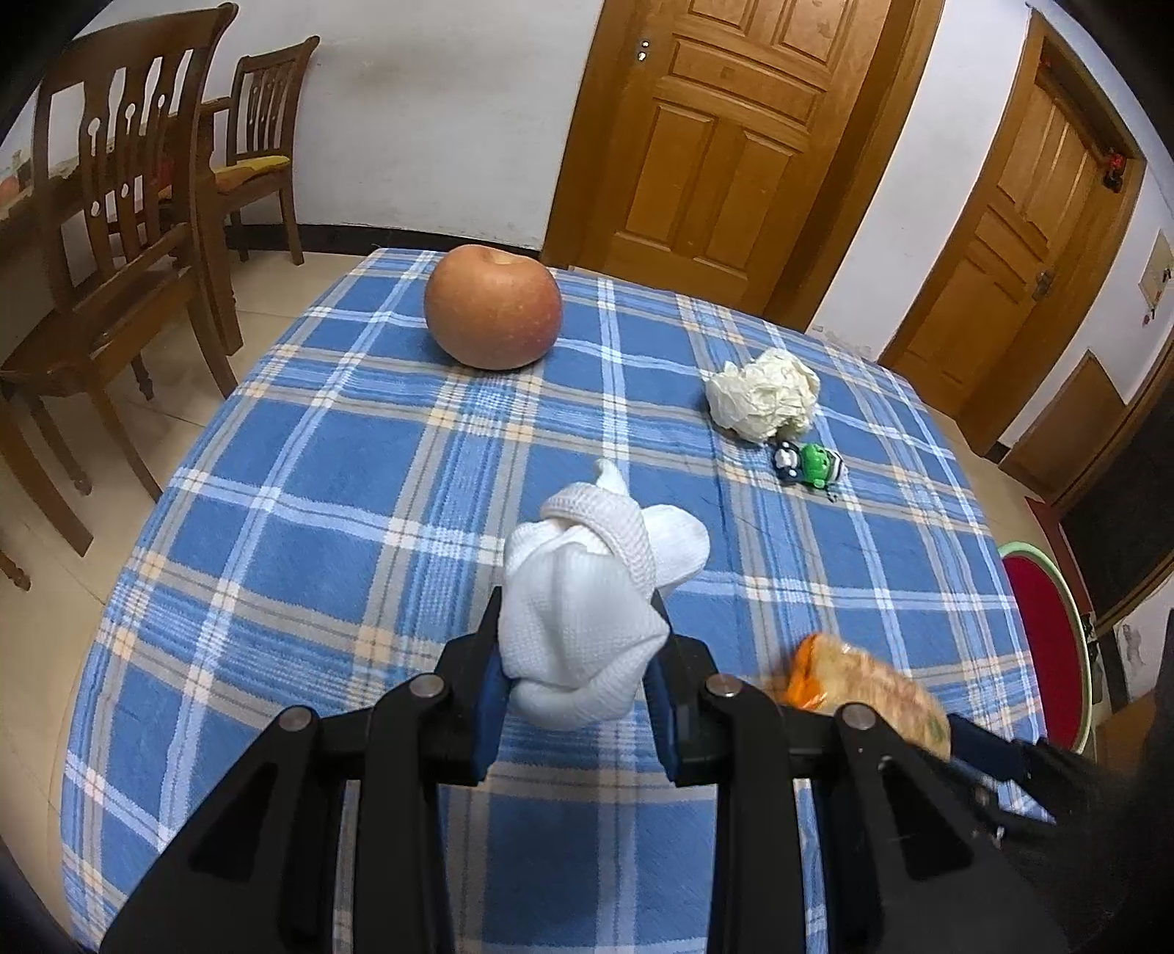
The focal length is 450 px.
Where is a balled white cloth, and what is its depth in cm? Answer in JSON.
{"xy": [587, 601], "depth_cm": 9.0}
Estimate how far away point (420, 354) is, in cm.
24.1
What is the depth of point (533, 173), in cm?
118.1
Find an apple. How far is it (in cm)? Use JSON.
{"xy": [493, 304], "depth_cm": 20.3}
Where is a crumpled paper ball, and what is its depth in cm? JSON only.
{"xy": [763, 392], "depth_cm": 22.2}
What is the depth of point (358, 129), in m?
1.029
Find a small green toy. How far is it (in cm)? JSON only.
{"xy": [807, 464], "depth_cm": 22.9}
